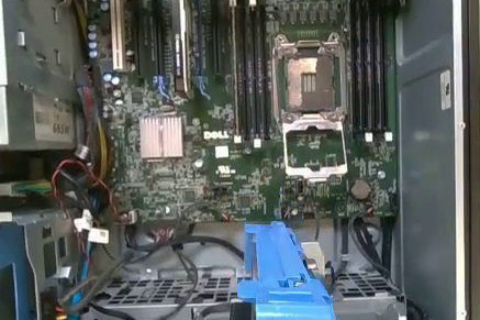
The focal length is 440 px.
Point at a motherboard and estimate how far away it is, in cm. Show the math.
Location: (242, 55)
Opposite edges: (98, 75), (394, 67)
Span in pixels = sqrt((394 - 98)**2 + (75 - 67)**2) = 296 px
Real span ~ 31.2 cm
Depth = focal length * real span / span in pixels = 440 * 31.2 / 296 = 46.4 cm
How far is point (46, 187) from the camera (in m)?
0.409
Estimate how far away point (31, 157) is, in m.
0.438
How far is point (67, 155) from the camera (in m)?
0.454
